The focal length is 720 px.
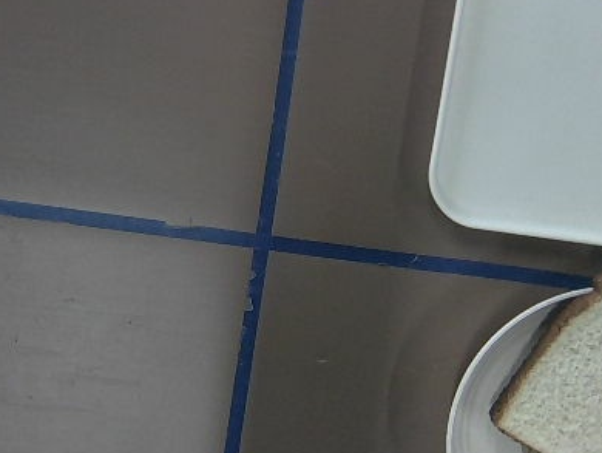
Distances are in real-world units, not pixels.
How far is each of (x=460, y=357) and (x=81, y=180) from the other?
0.276 m

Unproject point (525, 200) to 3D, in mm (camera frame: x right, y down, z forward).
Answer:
(144, -17, 478)

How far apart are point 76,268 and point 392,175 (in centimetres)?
21.3

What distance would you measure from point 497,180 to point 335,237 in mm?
110

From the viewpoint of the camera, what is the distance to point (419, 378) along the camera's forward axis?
1.587ft

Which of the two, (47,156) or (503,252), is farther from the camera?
(503,252)

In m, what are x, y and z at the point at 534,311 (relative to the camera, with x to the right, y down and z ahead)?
(0.145, 0.053, 0.459)

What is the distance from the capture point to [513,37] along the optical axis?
46.9 centimetres

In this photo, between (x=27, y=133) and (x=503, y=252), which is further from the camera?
(x=503, y=252)

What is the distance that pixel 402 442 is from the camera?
486 millimetres

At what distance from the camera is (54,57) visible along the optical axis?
44.3 centimetres

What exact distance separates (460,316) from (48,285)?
0.892 ft

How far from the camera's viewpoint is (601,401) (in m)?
0.460

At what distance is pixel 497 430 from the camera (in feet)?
1.613

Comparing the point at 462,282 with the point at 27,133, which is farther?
the point at 462,282

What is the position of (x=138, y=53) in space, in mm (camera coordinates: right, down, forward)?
(-103, -109, 448)

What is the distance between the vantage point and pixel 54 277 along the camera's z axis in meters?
0.452

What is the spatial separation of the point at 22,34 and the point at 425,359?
0.334m

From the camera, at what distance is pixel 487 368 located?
1.571 feet

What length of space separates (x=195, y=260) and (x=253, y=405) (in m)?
0.105

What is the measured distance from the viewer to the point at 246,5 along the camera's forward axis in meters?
0.453
